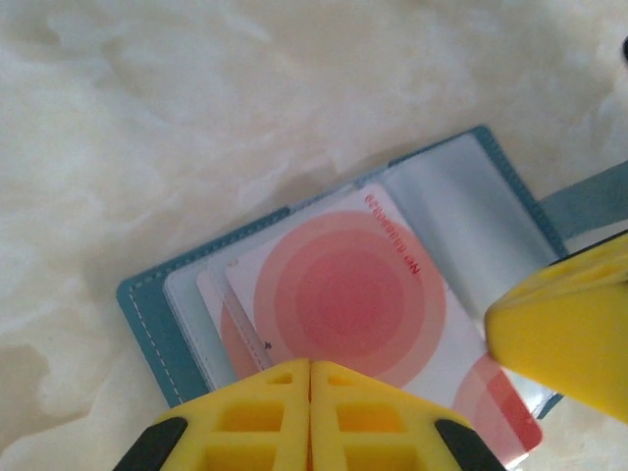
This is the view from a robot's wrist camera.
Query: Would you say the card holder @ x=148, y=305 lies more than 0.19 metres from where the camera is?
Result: No.
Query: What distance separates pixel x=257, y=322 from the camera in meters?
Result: 0.107 metres.
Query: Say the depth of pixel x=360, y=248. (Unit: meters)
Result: 0.114 metres.
